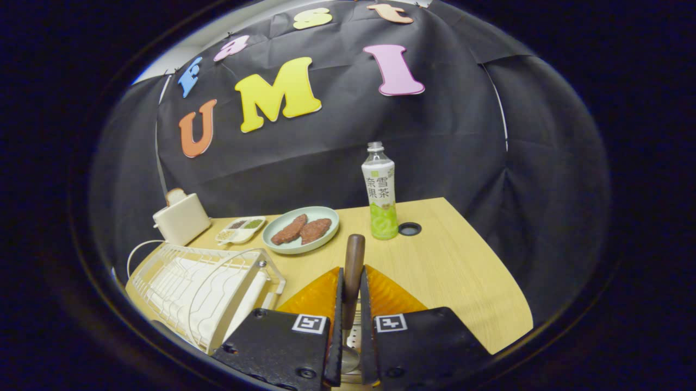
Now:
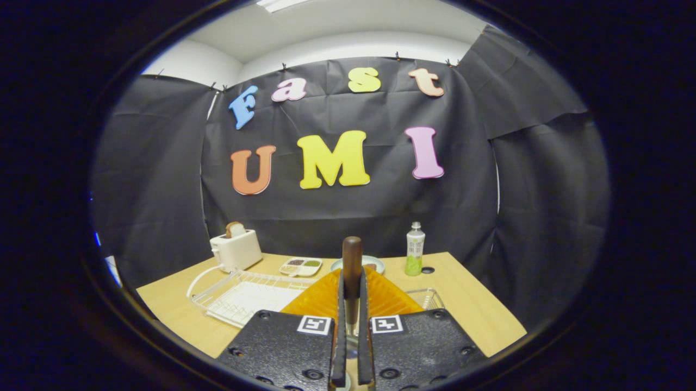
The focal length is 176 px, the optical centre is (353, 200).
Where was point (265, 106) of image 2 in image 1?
[207, 68]
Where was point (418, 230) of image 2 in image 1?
[381, 155]
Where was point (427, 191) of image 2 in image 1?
[405, 114]
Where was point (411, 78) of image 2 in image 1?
[370, 10]
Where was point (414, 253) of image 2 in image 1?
[377, 200]
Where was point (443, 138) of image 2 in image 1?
[418, 56]
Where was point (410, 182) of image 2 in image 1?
[377, 101]
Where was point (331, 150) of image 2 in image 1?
[271, 83]
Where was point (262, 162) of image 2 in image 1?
[205, 118]
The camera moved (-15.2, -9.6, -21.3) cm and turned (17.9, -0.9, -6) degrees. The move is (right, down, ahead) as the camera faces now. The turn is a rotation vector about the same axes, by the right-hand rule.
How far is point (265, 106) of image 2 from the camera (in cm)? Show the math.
Match in image 1: (207, 68)
Lens distortion: too large to triangulate
Estimated depth ≈ 82.0 cm
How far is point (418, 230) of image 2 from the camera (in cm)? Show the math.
Match in image 1: (381, 155)
Lens distortion: too large to triangulate
Estimated depth ≈ 52.6 cm
